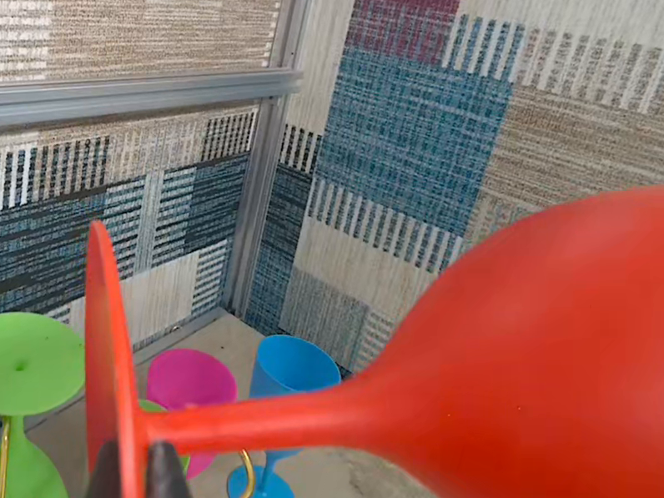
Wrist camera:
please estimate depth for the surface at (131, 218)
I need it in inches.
about 27.6 in
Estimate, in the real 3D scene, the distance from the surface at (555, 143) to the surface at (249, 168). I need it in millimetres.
about 404 mm
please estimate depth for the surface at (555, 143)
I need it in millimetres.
about 743 mm
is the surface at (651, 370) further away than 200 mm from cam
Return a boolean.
false
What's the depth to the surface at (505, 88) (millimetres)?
about 747 mm
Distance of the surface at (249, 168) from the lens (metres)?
about 0.904 m
